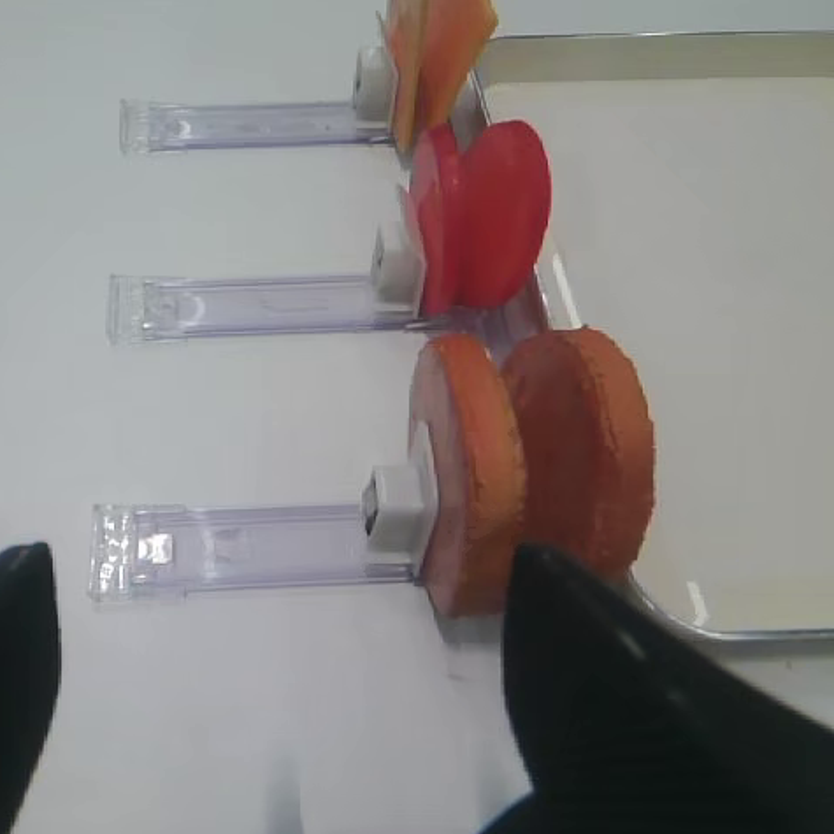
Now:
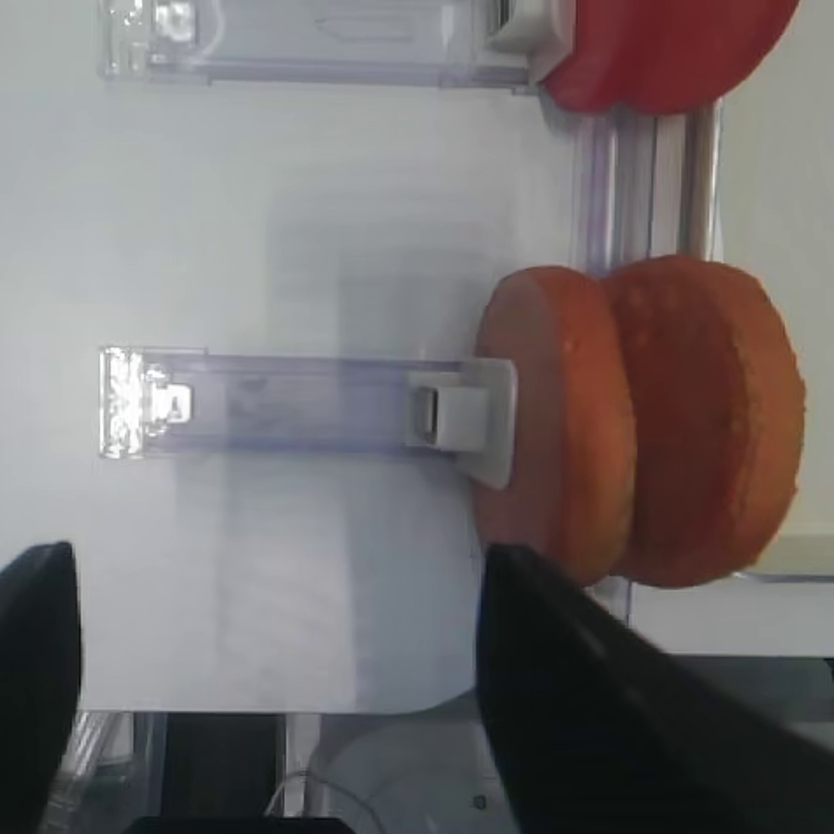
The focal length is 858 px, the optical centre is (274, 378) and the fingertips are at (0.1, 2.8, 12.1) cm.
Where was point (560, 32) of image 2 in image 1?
[418, 254]
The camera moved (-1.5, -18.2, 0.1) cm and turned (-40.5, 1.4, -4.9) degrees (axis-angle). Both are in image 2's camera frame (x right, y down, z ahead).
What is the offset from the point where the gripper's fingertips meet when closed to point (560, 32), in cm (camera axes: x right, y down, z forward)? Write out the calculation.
Match in image 1: (418, 254)
Lens distortion: small
With the camera's turn undone = (418, 254) rotated by (40.5, -1.4, 4.9) degrees = (511, -571)
Disparity in y = -571 - 32 = -603 px
Pixels from centre = -571 - 378 = -949 px
Depth = (focal length * move down - pixels from centre * move ahead) / disparity = (858 * (-18.2) - (-949) * 0.1) / (-603) = (-15615.6 - (-94.9)) / (-603) = -15520.7 / (-603) = 25.7 cm
Right of the camera = (x - centre x) * depth / focal length = (560 - 274) * 25.7 / 858 = 8.6 cm
Down from the camera = (y - centre y) * depth / focal length = (32 - 378) * 25.7 / 858 = -10.4 cm
From the fingertips = (right, down, depth) - fingertips = (8.6, -10.4, 25.7) - (0.1, 2.8, 12.1) = (8.5, -13.2, 13.6) cm
Between the fingers? no
